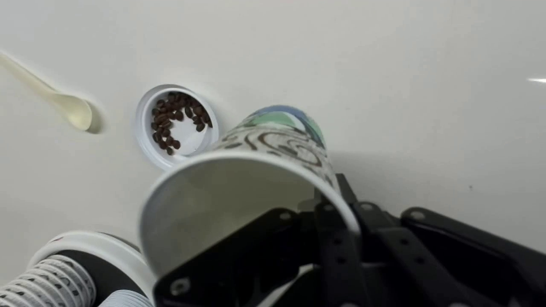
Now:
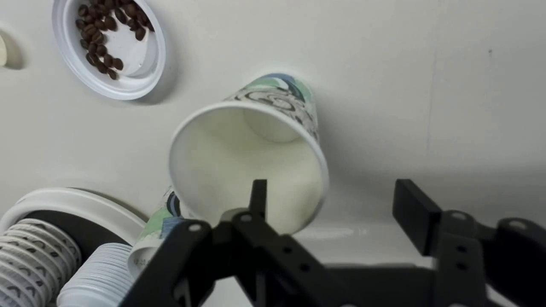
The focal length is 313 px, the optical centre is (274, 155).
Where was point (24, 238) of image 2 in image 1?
[54, 273]
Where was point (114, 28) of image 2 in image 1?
[181, 119]
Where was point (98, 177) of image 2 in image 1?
[130, 228]
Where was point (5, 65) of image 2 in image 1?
[86, 130]
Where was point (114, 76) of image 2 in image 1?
[170, 153]
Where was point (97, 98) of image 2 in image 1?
[151, 165]
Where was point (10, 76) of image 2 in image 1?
[85, 137]
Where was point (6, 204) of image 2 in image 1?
[39, 237]
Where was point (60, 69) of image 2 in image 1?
[127, 139]
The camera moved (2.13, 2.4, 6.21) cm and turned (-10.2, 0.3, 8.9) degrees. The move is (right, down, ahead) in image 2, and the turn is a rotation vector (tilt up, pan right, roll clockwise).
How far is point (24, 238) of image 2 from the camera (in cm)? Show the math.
Same point in image 1: (54, 273)
Lens distortion: small
Corrected for the turn = (54, 273) rotated by (10.2, -0.3, -8.9) degrees = (80, 244)
Parallax in x = 80 − 24 = 56 px
Pixels from centre = 80 − 274 = -194 px
Depth = (focal length × move right − pixels from centre × move ahead) ÷ parallax = (313 × 2.13 − (-194) × 6.21) ÷ 56 = (666.69 − (-1204.74)) ÷ 56 = 1871.43 ÷ 56 = 33.4 cm
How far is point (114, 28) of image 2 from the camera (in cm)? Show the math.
Same point in image 1: (181, 119)
Lens distortion: small
Corrected for the turn = (181, 119) rotated by (10.2, -0.3, -8.9) degrees = (167, 77)
Parallax in x = 167 − 114 = 53 px
Pixels from centre = 167 − 274 = -107 px
Depth = (focal length × move right − pixels from centre × move ahead) ÷ parallax = (313 × 2.13 − (-107) × 6.21) ÷ 53 = (666.69 − (-664.47)) ÷ 53 = 1331.16 ÷ 53 = 25.1 cm
